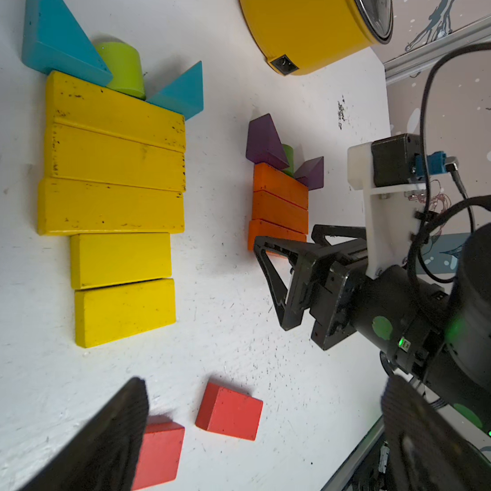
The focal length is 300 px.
Does the purple triangle at (264, 150) stretch wider than 1.6 cm? -> Yes.
Out of the teal block at (57, 44) and the purple triangle at (264, 150), which is closer in? Reply in plain English. -> That would be the teal block.
